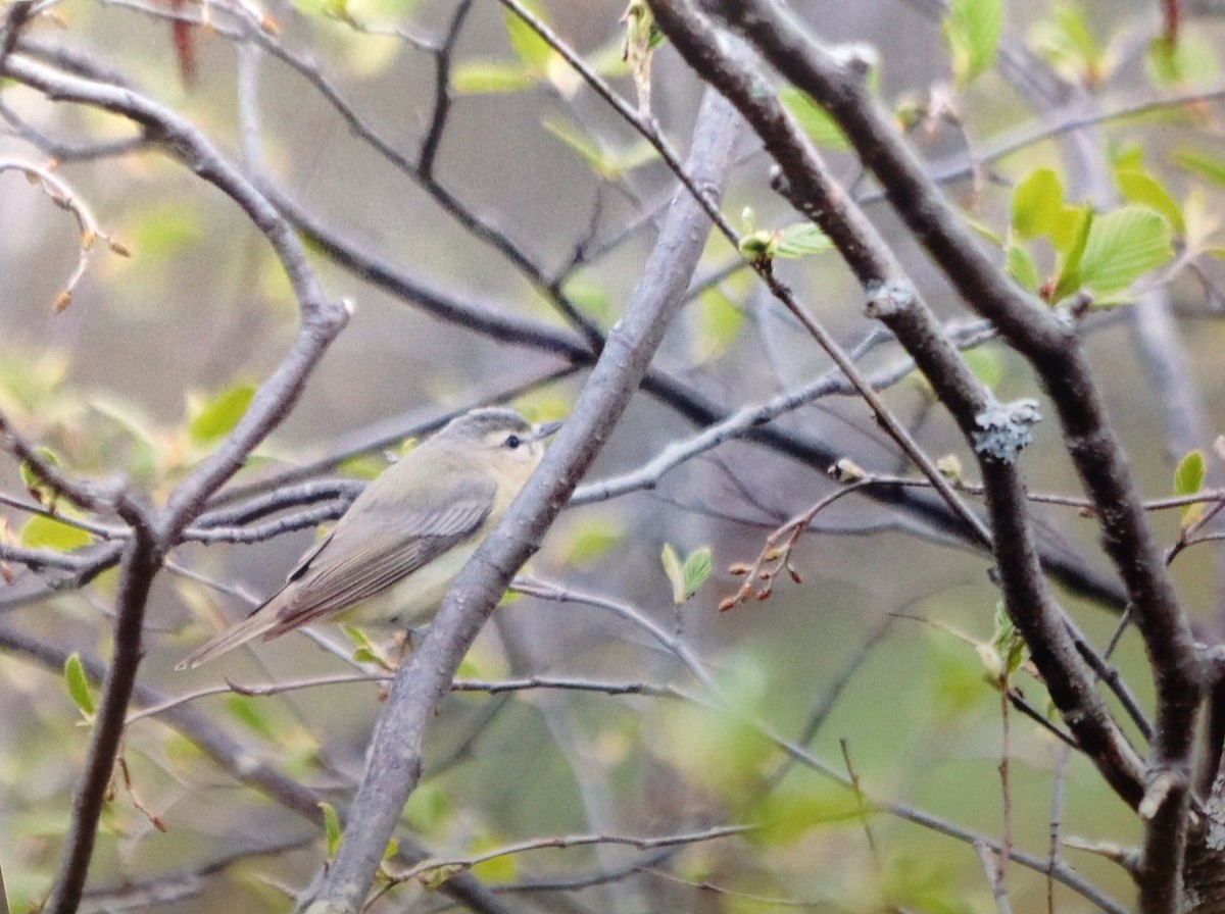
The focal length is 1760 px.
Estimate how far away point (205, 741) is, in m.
0.645
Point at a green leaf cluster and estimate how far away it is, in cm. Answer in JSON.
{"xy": [1086, 239], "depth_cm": 45.9}
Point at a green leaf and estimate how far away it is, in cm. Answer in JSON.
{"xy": [1123, 250], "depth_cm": 47.5}
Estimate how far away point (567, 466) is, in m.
0.558
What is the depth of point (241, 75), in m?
0.642
